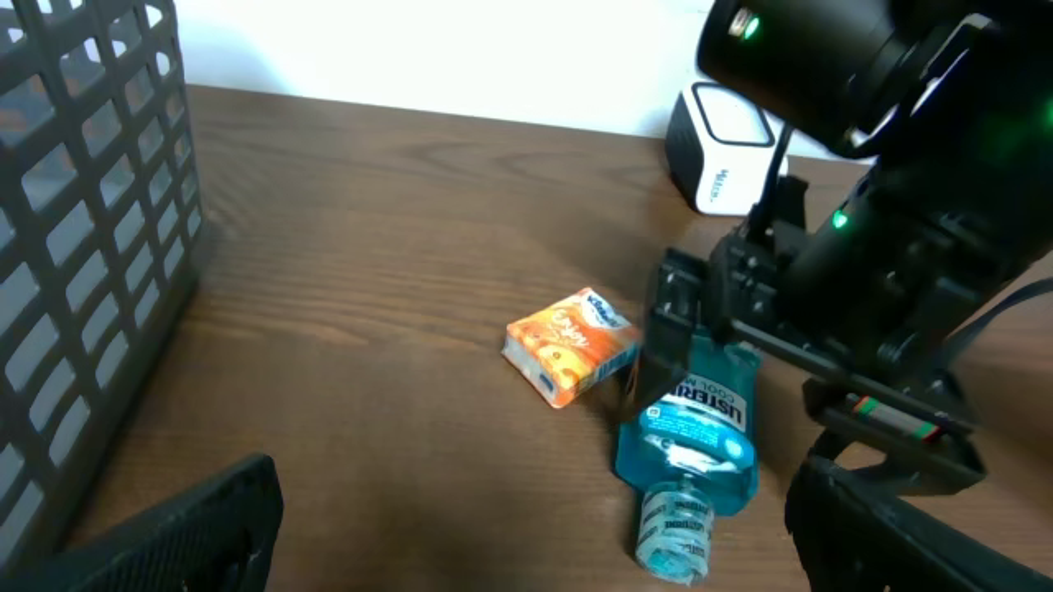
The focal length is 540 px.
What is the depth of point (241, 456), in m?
0.26
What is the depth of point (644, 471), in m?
0.27
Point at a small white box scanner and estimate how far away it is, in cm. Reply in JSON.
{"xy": [718, 138], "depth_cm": 47.9}
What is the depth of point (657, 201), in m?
0.51
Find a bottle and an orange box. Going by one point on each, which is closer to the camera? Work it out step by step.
Bottle: at (685, 461), depth ~ 25.7 cm
Orange box: at (571, 342), depth ~ 31.4 cm
Comparison: 25.7 < 31.4
Closer: bottle
